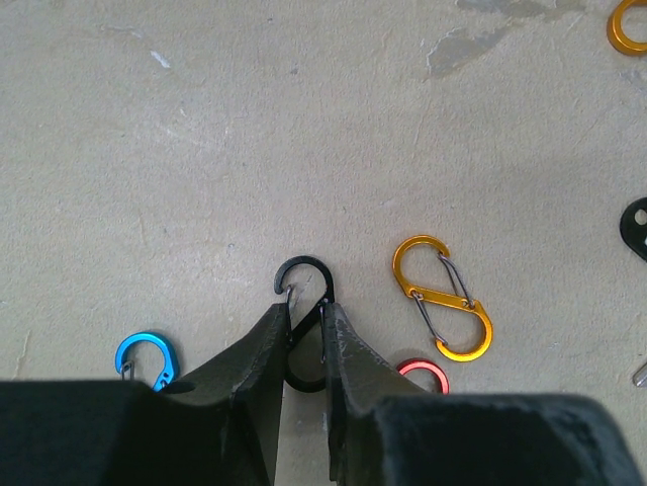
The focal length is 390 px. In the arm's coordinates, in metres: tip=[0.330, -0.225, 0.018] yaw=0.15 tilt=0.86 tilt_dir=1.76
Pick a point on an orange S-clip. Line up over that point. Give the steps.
Orange S-clip: at (421, 294)
Where the gripper would land: (307, 311)
Gap right in the picture ≈ 0.042 m
Gap up in the picture ≈ 0.007 m
Picture right, in the arm's axes = (cos(yaw), sin(yaw)) = (cos(0.15), sin(0.15)) = (0.989, 0.149)
Picture up, in the arm's axes = (-sin(yaw), cos(yaw)) = (-0.149, 0.989)
Move = gap right * picture right + gap up * picture up = 0.042 * (0.989, 0.149) + 0.007 * (-0.149, 0.989) = (0.040, 0.013) m
Goal = tip + move = (0.330, -0.225) + (0.040, 0.013) = (0.370, -0.212) m
Length of the move = sqrt(0.040^2 + 0.013^2) = 0.042 m
Lined up to begin with (within 0.02 m)? 0.042 >= 0.02, so no
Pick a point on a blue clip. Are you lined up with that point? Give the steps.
Blue clip: at (172, 369)
Where the gripper would land: (307, 311)
Gap right in the picture ≈ -0.052 m
Gap up in the picture ≈ -0.022 m
Picture right, in the arm's axes = (cos(yaw), sin(yaw)) = (cos(0.15), sin(0.15)) = (0.989, 0.149)
Picture up, in the arm's axes = (-sin(yaw), cos(yaw)) = (-0.149, 0.989)
Move = gap right * picture right + gap up * picture up = -0.052 * (0.989, 0.149) + (-0.022) * (-0.149, 0.989) = (-0.048, -0.030) m
Goal = tip + move = (0.330, -0.225) + (-0.048, -0.030) = (0.282, -0.255) m
Length of the move = sqrt((-0.048)^2 + (-0.030)^2) = 0.057 m
Lined up (within 0.02 m)? 0.057 >= 0.02, so no
